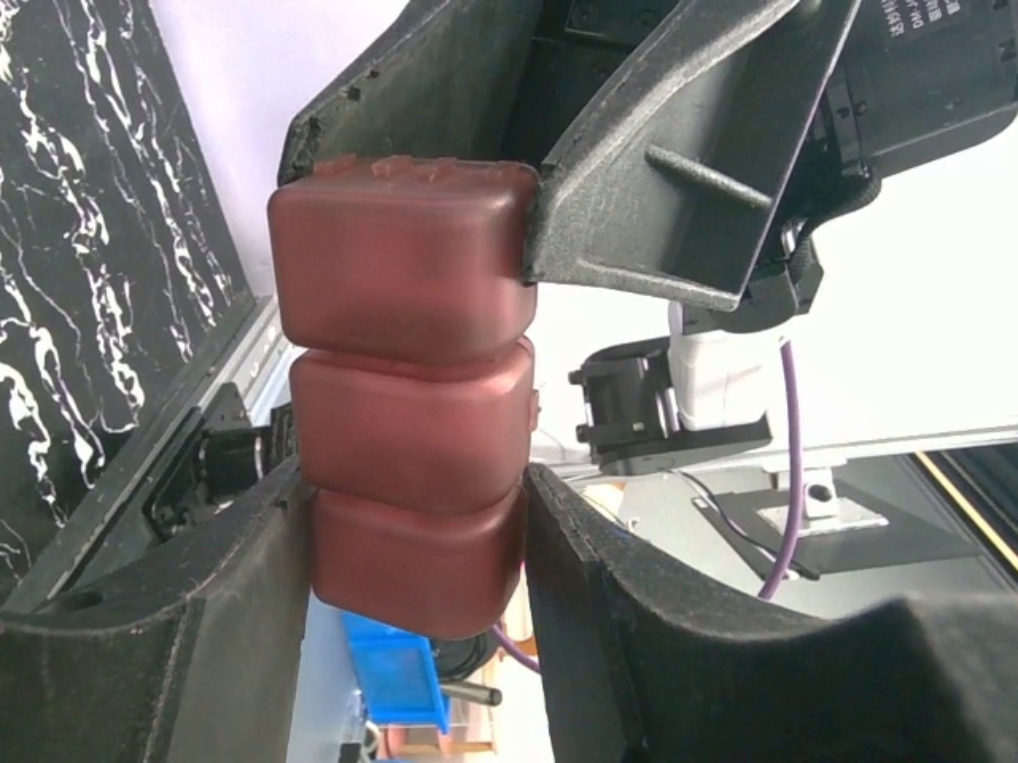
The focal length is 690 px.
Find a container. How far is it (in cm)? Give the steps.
Pixel: (396, 229)
Endpoints: (273, 258), (520, 262)
Size in the image = √((520 − 273)² + (262 − 258)²) = 247 px
Actual size ≈ 3.8 cm
Distance from the camera = focal length × actual size / size in the image = 690 × 3.8 / 247 = 10.6 cm
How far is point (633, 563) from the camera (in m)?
0.088
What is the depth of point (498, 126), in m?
0.171
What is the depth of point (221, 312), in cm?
70.1
